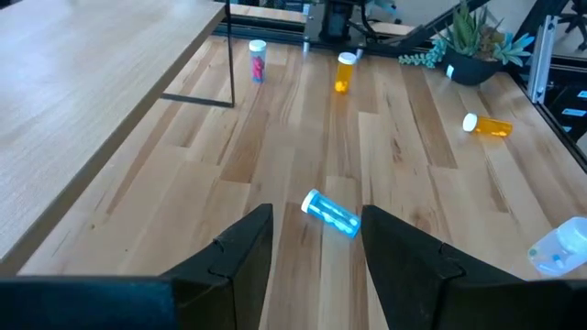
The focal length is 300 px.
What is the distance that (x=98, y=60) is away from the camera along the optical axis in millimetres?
240

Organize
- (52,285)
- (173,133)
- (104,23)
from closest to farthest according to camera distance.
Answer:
(52,285) < (104,23) < (173,133)

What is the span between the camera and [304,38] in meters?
0.591

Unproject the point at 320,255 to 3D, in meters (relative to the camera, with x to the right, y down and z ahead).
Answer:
(0.025, 0.088, 0.296)

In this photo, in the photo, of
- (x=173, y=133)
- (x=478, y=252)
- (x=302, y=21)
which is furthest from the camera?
(x=302, y=21)

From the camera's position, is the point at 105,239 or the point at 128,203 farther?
the point at 128,203

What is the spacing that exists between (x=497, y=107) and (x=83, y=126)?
0.592 m

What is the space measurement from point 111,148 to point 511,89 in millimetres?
665

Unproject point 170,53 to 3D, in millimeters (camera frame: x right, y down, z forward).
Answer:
(-109, -99, 256)

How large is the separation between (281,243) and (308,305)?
6.6 cm

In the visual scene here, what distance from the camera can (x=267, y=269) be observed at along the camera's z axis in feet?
0.299

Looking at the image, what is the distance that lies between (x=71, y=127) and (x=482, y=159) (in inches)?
18.39

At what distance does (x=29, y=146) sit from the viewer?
0.170 meters

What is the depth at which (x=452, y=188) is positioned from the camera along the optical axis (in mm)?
374

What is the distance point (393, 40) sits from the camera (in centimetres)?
59.3

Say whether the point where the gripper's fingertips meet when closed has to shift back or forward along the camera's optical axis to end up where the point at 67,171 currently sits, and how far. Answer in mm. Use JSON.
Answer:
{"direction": "forward", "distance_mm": 50}

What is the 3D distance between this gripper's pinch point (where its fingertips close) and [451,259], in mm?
50

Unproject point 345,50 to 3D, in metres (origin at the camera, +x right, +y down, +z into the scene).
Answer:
(0.101, -0.236, 0.600)

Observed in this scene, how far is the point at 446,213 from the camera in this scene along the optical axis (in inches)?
13.59

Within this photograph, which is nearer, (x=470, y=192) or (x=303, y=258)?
(x=303, y=258)

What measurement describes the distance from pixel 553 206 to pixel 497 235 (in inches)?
4.12

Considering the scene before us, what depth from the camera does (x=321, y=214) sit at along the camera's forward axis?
316mm

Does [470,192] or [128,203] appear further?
[470,192]

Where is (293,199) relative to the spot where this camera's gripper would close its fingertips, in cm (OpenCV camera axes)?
(-1.2, 1.8, 23.3)

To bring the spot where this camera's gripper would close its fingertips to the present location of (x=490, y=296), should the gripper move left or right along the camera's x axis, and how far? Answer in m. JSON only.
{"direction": "right", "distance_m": 0.022}

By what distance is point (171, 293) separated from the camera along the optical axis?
3.4cm

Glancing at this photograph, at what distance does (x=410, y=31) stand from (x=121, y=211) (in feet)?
1.944
